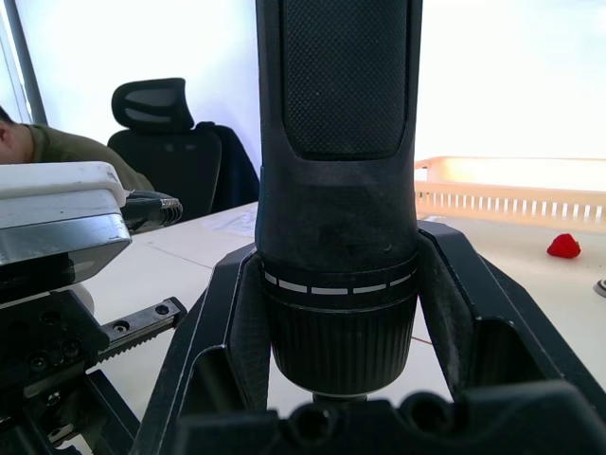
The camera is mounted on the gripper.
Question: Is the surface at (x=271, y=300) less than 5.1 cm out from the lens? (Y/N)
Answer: N

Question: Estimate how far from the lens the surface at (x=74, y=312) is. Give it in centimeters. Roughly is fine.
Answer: Maybe 13 cm.

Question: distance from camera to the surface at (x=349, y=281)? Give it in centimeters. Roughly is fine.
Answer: Close to 8 cm.

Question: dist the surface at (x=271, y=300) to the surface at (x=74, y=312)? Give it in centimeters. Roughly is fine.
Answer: Approximately 9 cm.

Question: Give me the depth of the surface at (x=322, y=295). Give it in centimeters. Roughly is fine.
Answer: Maybe 8 cm.

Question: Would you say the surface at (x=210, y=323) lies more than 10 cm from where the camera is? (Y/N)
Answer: N

